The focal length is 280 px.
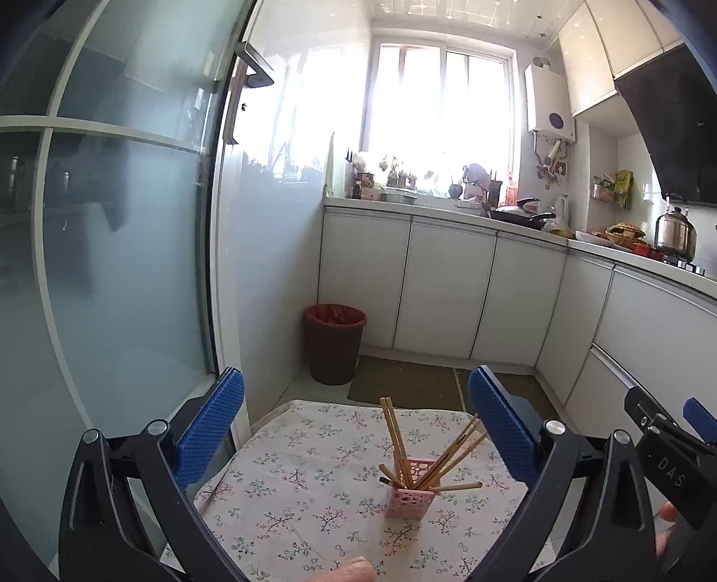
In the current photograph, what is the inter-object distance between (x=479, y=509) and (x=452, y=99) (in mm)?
2167

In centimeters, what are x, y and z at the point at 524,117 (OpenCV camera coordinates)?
(112.5, -120.0, 134.4)

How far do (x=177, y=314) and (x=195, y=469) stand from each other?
0.34 metres

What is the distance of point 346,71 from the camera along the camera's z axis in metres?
1.09

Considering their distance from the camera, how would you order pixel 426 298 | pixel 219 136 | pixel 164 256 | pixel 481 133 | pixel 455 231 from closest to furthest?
pixel 164 256 → pixel 219 136 → pixel 455 231 → pixel 426 298 → pixel 481 133

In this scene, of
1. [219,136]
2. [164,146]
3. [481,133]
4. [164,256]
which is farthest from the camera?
[481,133]

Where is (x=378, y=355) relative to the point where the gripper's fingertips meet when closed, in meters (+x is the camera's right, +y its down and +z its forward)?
(0.101, 0.287, 1.265)

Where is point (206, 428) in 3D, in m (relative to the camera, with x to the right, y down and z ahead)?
(-0.051, 0.045, 0.074)

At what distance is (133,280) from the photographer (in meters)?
0.24

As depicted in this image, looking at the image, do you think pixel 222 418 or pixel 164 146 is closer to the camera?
pixel 222 418

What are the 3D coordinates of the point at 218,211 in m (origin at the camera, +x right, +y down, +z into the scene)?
(-0.208, -0.120, 0.358)

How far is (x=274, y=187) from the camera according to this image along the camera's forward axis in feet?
2.45

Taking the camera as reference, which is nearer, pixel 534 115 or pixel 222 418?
pixel 222 418

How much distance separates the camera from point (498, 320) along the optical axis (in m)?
1.22

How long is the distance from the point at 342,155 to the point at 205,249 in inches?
46.08

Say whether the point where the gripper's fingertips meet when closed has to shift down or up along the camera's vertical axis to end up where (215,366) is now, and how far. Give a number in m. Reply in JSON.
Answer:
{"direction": "down", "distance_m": 0.090}

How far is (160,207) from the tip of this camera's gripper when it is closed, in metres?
0.31

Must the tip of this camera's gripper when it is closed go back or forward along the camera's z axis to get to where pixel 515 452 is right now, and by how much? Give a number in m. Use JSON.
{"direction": "back", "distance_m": 0.064}

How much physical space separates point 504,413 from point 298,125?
3.152 feet

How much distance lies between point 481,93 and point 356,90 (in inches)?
36.24

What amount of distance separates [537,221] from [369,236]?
0.85 meters

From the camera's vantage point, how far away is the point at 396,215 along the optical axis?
46.35 inches

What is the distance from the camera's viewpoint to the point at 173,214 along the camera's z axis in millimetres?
288

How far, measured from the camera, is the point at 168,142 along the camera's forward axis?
0.24 m

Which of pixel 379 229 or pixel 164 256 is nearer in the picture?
pixel 164 256

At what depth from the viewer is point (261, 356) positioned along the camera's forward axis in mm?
830

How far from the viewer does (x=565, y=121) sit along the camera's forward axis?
3.748 feet
